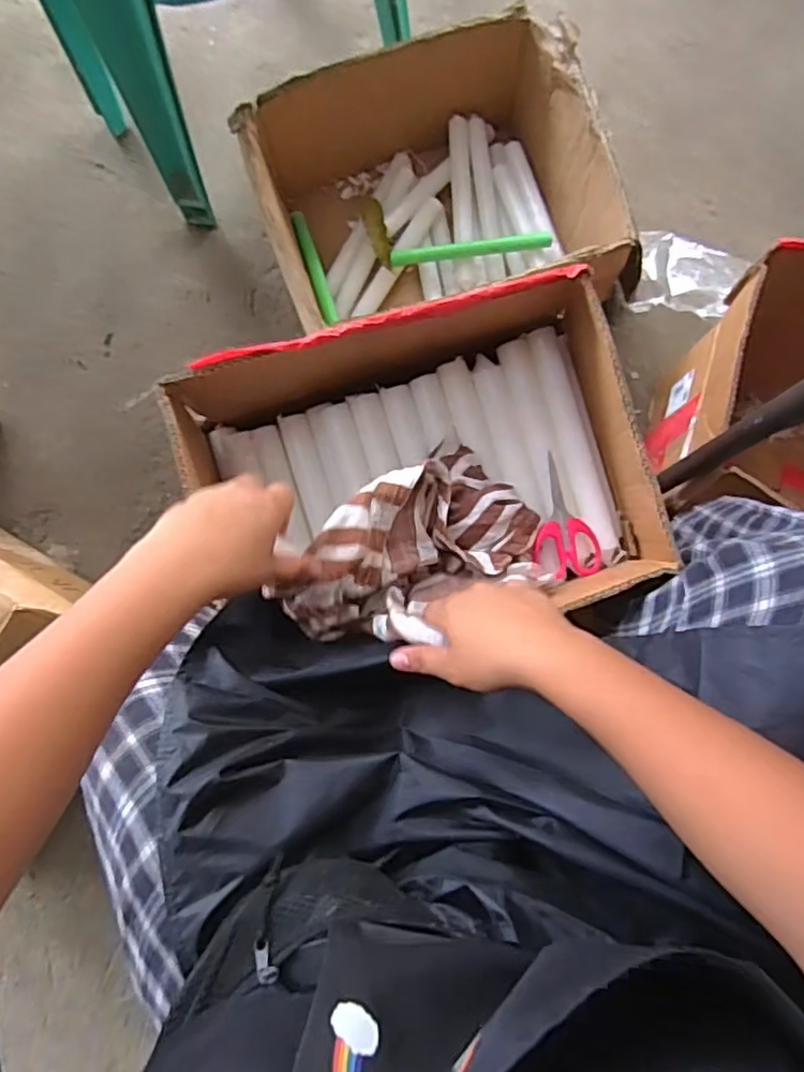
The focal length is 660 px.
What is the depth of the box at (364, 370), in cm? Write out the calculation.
Edge pixels: (181, 485), (622, 376)
Real span ≈ 38.9 cm
Span in pixels = √((622 - 181)² + (485 - 376)²) = 454 px
Depth = focal length · real span / span in pixels = 660 · 38.9 / 454 = 56.6 cm
